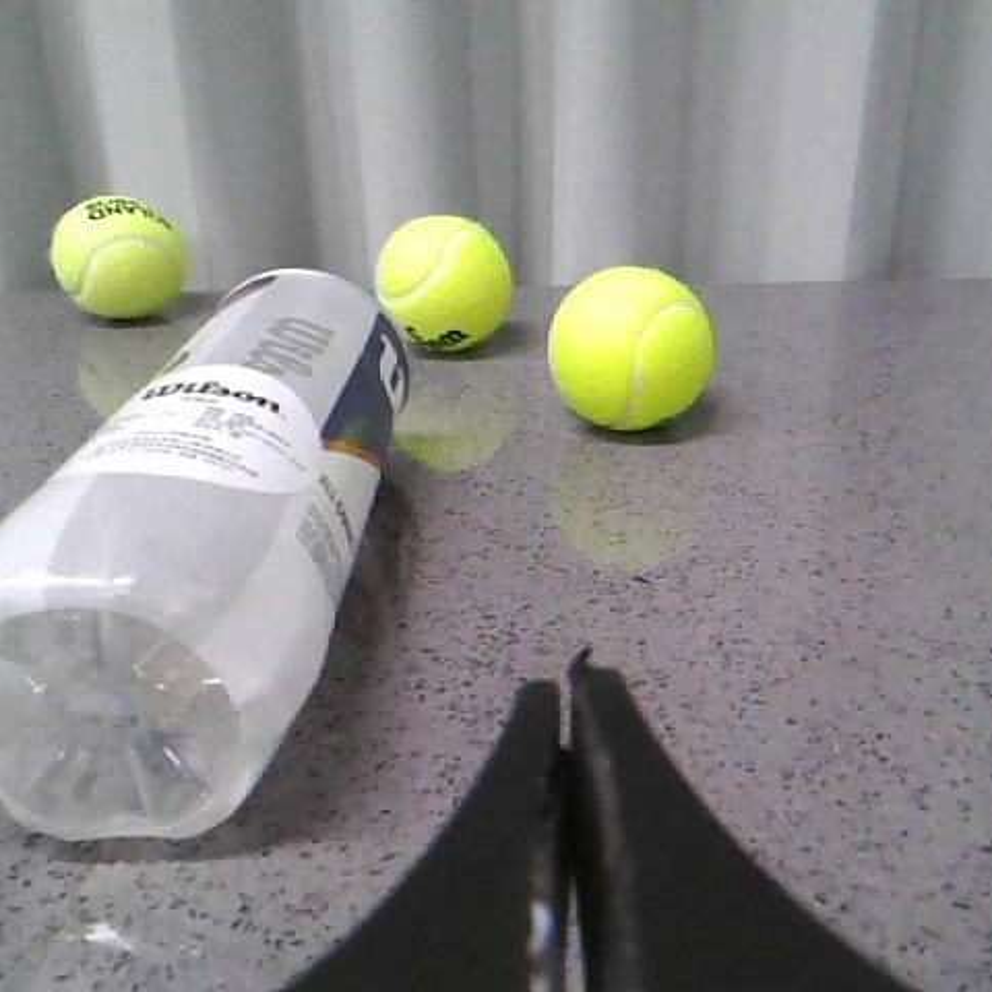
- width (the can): 6.9 centimeters
